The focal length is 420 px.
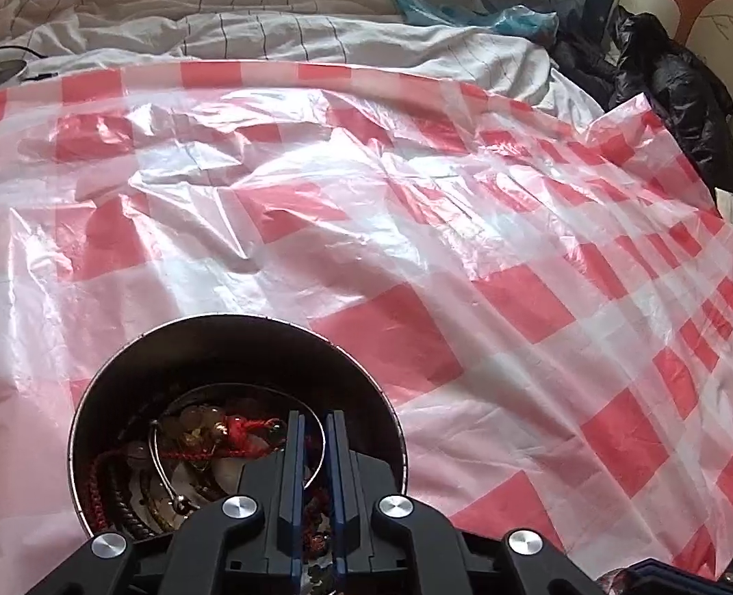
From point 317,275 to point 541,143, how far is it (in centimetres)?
47.7

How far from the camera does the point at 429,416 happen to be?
0.596ft

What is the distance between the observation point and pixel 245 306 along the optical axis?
0.194 m

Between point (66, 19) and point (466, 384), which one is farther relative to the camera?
point (66, 19)

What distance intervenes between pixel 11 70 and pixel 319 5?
55.8 centimetres

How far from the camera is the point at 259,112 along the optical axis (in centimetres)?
31.8

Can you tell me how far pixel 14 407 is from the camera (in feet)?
0.364

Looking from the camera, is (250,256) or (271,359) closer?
(271,359)

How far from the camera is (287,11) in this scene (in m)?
0.601

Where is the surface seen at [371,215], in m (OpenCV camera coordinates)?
(0.004, -0.053, 0.267)

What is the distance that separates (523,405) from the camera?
0.646 ft

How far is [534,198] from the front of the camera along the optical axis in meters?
0.375

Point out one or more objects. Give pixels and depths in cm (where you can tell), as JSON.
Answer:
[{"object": "red-checked plastic sheet", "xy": [380, 229], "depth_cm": 25.5}, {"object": "round metal tin", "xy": [237, 351], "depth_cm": 14.0}, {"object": "silver bangle", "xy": [169, 468]}]

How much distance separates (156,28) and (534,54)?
2.592 ft

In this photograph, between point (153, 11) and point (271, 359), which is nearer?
point (271, 359)

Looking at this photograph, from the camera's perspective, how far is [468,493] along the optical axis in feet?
0.525

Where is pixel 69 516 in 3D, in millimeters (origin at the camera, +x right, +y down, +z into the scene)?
(-97, 73, 101)

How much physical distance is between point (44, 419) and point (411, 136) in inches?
15.12
